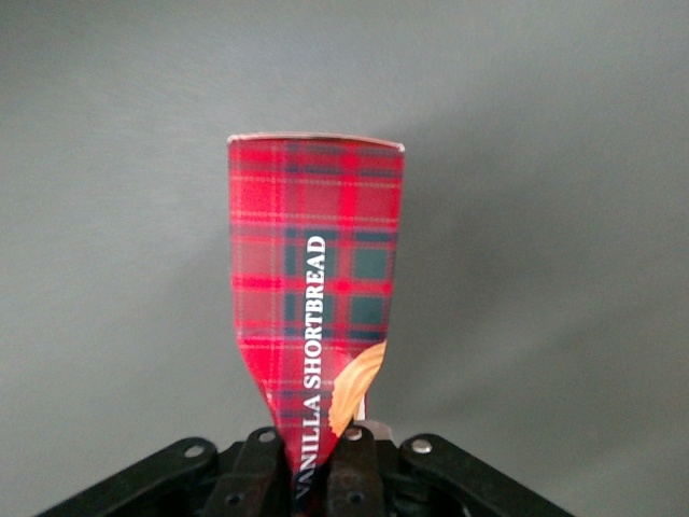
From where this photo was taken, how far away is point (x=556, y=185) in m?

0.29 m.

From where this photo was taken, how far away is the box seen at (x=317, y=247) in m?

0.10 m.

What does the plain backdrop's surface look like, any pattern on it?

It's plain grey with no printed pattern, just some soft shadows.

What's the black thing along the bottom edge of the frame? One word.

Gripper

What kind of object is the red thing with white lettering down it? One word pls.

Box

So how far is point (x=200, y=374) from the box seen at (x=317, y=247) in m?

0.25 m.

